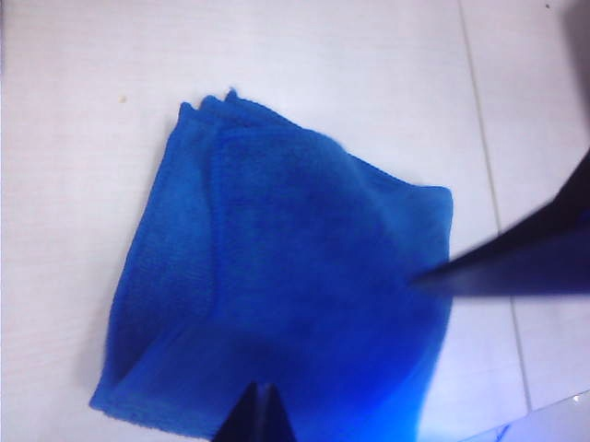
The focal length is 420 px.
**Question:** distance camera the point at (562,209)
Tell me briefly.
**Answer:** Looking through the camera, the point at (562,209) is about 13.5 cm away.

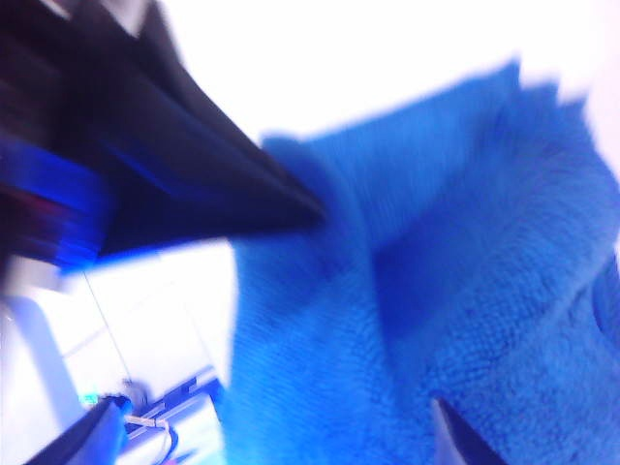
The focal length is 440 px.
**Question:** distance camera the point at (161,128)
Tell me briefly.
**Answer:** Looking through the camera, the point at (161,128) is about 11.0 cm away.

